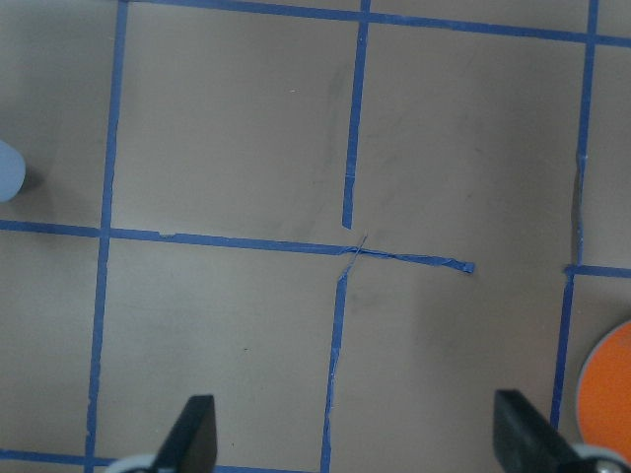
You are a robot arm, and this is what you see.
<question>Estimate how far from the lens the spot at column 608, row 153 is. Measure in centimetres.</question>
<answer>around 47 cm</answer>
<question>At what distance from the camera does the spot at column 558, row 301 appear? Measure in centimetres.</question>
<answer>around 47 cm</answer>
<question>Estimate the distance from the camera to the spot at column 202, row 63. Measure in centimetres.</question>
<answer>around 46 cm</answer>
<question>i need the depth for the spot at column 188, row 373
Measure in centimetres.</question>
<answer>around 47 cm</answer>
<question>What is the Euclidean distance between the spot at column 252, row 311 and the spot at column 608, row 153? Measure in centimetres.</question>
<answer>around 40 cm</answer>
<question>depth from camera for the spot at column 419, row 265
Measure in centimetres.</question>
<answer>around 47 cm</answer>
